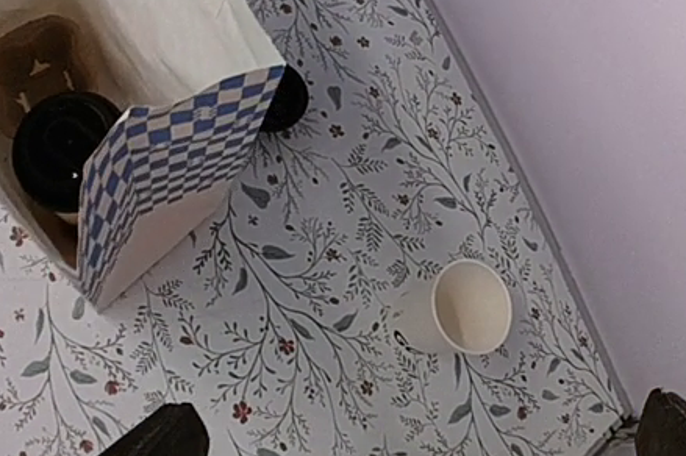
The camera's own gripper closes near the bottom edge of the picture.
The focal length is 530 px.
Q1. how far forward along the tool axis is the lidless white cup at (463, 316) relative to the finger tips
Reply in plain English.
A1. Approximately 33.0 centimeters.

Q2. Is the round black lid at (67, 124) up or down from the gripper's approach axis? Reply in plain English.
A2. Move down.

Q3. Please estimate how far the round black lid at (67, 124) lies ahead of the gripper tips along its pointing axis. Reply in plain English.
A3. Still 25.3 centimeters.

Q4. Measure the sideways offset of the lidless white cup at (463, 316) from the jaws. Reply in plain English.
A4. My estimate is 5.0 centimeters to the right.

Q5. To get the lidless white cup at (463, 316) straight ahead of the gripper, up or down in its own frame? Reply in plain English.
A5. It's down.

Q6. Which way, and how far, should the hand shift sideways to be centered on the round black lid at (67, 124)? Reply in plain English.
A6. From here, 25.2 centimeters to the left.

